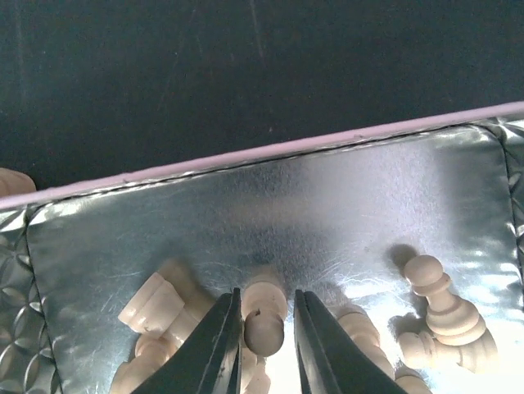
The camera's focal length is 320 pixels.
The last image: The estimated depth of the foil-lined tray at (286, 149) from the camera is 4.4 inches.
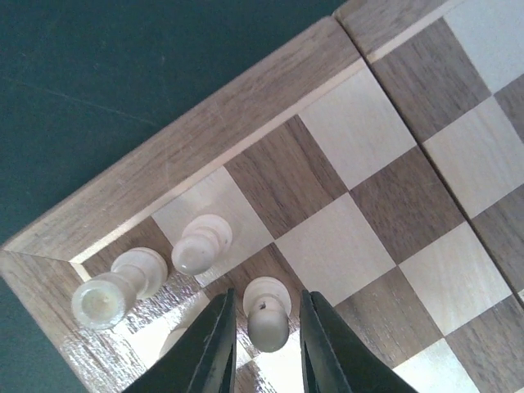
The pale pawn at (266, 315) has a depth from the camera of 3.4 inches.
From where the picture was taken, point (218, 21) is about 4.9 inches away.
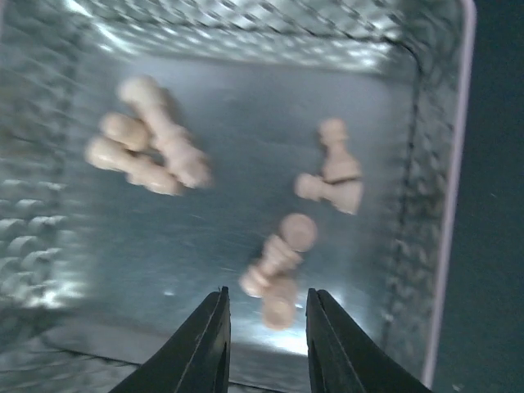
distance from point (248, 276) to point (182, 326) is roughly 2.9 inches
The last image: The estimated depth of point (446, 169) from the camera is 4.3 inches.
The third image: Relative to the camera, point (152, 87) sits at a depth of 5.8 inches.
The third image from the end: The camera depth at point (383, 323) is 4.5 inches.
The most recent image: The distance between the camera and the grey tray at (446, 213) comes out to 4.2 inches.
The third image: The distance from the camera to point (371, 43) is 5.8 inches.
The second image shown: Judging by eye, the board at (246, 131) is 4.1 inches from the camera.
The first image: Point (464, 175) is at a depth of 4.4 inches.
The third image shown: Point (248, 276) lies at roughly 5.6 inches from the camera.
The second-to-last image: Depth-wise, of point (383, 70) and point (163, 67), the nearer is point (383, 70).
